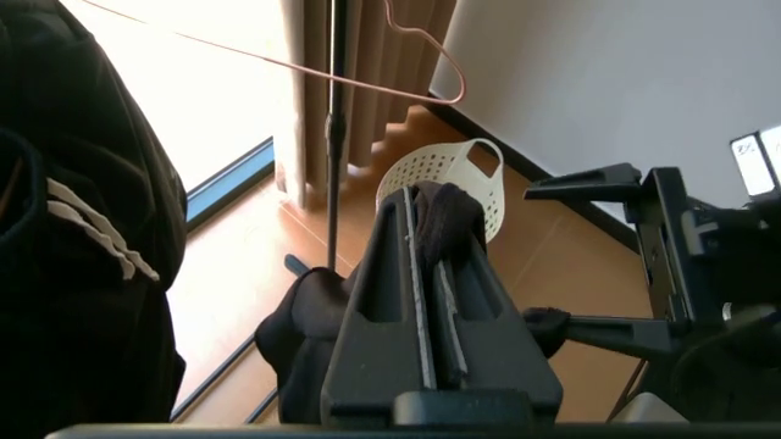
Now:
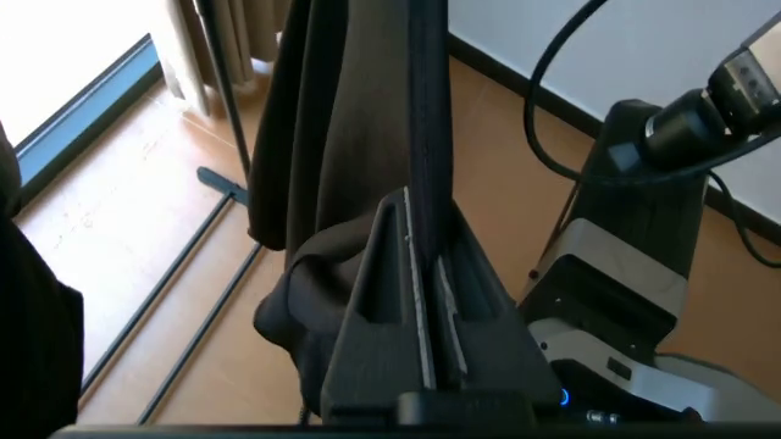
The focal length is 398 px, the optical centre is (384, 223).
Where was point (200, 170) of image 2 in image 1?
[288, 257]
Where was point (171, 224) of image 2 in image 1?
[253, 302]
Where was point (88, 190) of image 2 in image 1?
[193, 260]
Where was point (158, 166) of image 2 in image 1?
[253, 247]
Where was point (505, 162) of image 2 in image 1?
[576, 290]
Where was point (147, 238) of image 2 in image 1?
[230, 311]
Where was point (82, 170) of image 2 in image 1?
[193, 242]
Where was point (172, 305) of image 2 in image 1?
[238, 379]
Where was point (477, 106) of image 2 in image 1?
[551, 230]
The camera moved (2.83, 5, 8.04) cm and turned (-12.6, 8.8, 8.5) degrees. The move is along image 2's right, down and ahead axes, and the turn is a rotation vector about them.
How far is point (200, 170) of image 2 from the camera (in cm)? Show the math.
In image 1: (288, 257)
Lens distortion: small
With the camera's turn undone = (288, 257) rotated by (12.6, -8.8, -8.5) degrees = (220, 188)
Disparity in x = 220 - 200 = 20 px
Pixels from centre = 220 - 384 = -164 px
Depth = (focal length × move right - pixels from centre × move ahead) / disparity = (398 × 2.83 - (-164) × 8.04) / 20 = (1126.34 - (-1318.56)) / 20 = 2444.9 / 20 = 122.2 cm
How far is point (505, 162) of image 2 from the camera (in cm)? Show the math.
In image 1: (576, 290)
Lens distortion: small
With the camera's turn undone = (576, 290) rotated by (12.6, -8.8, -8.5) degrees = (505, 178)
Disparity in y = 178 - 162 = 16 px
Pixels from centre = 178 - 223 = -45 px
Depth = (focal length × move down - pixels from centre × move ahead) / disparity = (398 × 5 - (-45) × 8.04) / 16 = (1990 - (-361.8)) / 16 = 2351.8 / 16 = 147.0 cm
